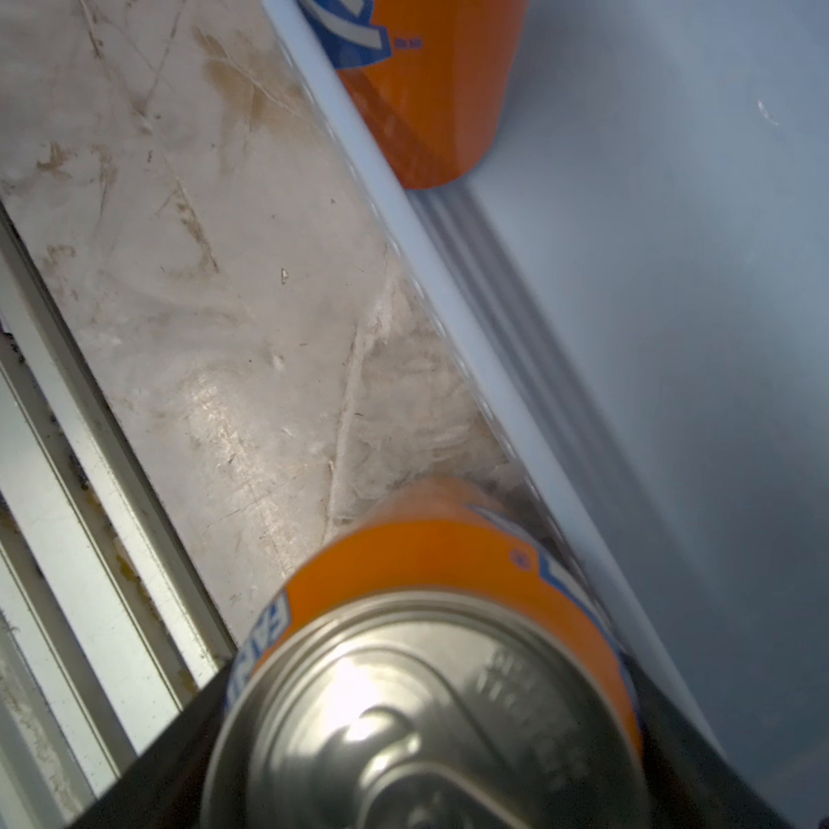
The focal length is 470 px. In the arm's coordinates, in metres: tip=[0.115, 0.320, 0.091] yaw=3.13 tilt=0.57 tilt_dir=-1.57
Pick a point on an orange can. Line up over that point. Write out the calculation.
Orange can: pixel (421, 56)
Where the gripper would land: (436, 584)
Offset right in the image ~ -0.004 m
Offset up in the image ~ 0.131 m
Image right, in the arm's axes = (cos(yaw), sin(yaw)) = (cos(3.13), sin(3.13)) = (-1.000, 0.012)
Image up, in the arm's axes = (-sin(yaw), cos(yaw)) = (-0.012, -1.000)
Move = offset right * image right + offset up * image up = -0.004 * (-1.000, 0.012) + 0.131 * (-0.012, -1.000) = (0.002, -0.131) m
Target = tip + move = (0.115, 0.320) + (0.002, -0.131) = (0.117, 0.189) m
Length of the move = sqrt(0.002**2 + (-0.131)**2) = 0.131 m
Already lined up (within 0.02 m)? 0.131 >= 0.02, so no
